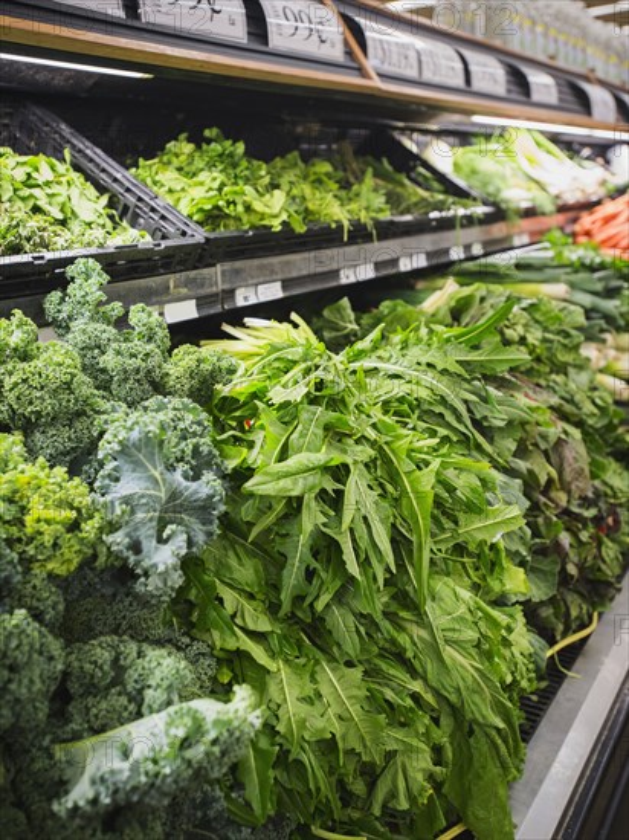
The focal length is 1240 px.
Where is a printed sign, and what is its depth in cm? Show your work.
Pixel: (486, 72)
Opposite edges: (464, 49), (504, 95)
Size in the image = √((504 - 464)² + (95 - 49)²) = 61 px
Real size ≈ 13.8 cm
Distance from the camera = focal length × real size / size in the image = 1240 × 13.8 / 61 = 280.5 cm
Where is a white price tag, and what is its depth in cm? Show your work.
Pixel: (393, 54)
Opposite edges: (365, 35), (419, 72)
Size in the image = √((419 - 365)² + (72 - 35)²) = 65 px
Real size ≈ 12.9 cm
Distance from the camera = focal length × real size / size in the image = 1240 × 12.9 / 65 = 246.1 cm
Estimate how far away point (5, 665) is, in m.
1.428
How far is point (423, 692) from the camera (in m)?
1.773
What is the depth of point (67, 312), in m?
1.781
